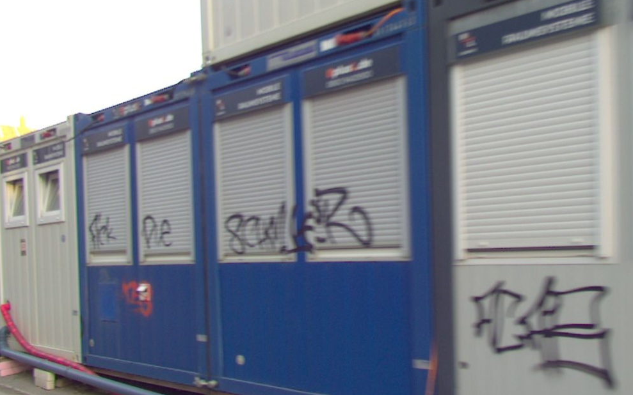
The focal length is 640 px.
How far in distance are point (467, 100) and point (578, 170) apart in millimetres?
848

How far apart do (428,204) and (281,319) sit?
1.68 metres

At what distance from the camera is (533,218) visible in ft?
11.7

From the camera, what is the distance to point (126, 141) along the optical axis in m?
6.71

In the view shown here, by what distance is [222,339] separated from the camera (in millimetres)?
5506

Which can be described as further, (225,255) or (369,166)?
(225,255)

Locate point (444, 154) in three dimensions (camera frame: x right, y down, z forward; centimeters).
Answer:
(82, -26, 407)

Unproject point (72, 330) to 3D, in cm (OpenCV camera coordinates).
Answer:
(-283, 151, 751)

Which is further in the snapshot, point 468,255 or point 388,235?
point 388,235

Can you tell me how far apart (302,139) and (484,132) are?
1.56 metres

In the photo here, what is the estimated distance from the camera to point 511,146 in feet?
12.0

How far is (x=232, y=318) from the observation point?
18.0 feet

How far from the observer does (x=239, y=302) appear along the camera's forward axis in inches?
213

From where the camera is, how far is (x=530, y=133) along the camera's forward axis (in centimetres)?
358

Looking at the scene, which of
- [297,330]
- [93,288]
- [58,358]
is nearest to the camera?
[297,330]

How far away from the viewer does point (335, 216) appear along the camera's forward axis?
183 inches

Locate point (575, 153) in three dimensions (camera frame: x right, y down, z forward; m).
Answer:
(1.40, -0.23, 3.40)

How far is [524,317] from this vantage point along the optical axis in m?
3.59

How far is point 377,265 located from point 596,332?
1.56m

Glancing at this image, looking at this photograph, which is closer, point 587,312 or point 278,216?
point 587,312

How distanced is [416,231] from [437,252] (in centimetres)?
20

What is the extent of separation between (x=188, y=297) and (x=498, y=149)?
10.9ft

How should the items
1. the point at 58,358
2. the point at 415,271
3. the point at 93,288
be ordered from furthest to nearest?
the point at 58,358
the point at 93,288
the point at 415,271
